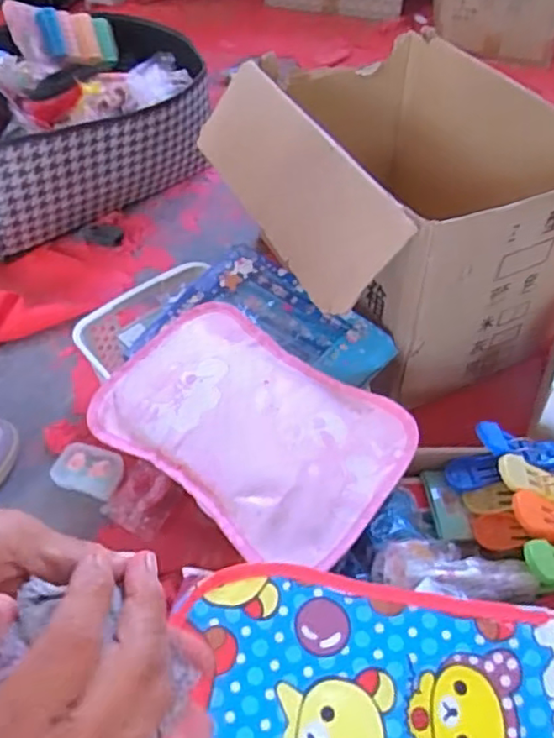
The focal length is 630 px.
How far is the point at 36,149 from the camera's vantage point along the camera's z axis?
0.802m

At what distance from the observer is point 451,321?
26.14 inches

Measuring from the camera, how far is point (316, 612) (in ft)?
1.407

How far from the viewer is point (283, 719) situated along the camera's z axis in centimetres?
39.0

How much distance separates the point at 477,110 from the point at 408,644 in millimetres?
660

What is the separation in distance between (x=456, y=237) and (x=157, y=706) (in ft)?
1.496

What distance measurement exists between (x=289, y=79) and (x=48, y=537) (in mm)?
728

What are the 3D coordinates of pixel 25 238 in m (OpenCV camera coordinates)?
(-0.354, -0.185, 0.903)

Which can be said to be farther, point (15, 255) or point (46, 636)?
point (15, 255)

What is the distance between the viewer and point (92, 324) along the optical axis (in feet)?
2.319

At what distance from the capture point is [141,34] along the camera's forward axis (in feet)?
3.500

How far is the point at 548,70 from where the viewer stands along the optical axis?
1376 millimetres

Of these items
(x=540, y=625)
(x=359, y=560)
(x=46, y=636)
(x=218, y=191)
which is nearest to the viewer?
(x=46, y=636)

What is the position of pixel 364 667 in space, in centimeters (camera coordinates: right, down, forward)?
(5.5, 18.7, 40.9)

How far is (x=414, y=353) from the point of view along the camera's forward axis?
2.198 ft

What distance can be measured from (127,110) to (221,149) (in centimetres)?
20.8

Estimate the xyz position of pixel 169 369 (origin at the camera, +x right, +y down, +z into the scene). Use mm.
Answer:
(-104, 0, 625)

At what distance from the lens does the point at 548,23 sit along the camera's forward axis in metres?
1.336

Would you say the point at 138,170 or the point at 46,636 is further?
the point at 138,170

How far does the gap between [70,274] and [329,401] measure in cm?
49.0

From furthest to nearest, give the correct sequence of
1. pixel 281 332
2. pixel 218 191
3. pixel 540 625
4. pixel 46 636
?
pixel 218 191 → pixel 281 332 → pixel 540 625 → pixel 46 636

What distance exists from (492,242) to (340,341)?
0.181 meters

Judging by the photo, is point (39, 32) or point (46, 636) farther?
point (39, 32)
